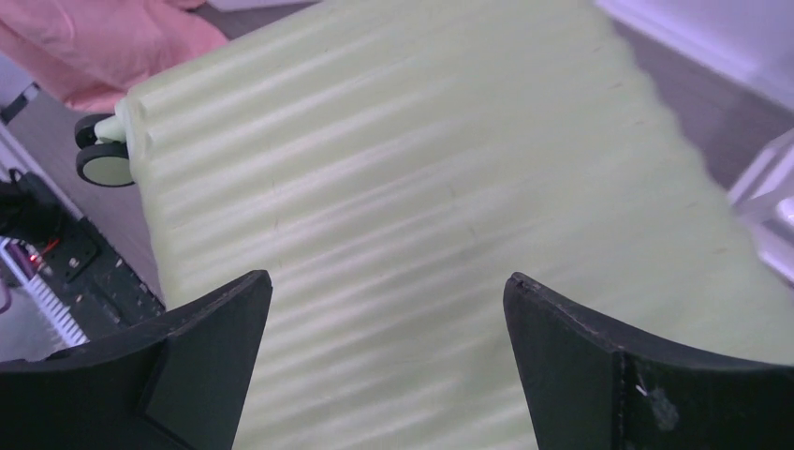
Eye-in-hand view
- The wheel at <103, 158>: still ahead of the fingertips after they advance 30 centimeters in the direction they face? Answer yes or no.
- no
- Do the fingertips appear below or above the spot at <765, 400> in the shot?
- above
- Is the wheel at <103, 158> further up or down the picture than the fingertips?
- up
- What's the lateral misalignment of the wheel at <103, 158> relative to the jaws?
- 10.0 inches left
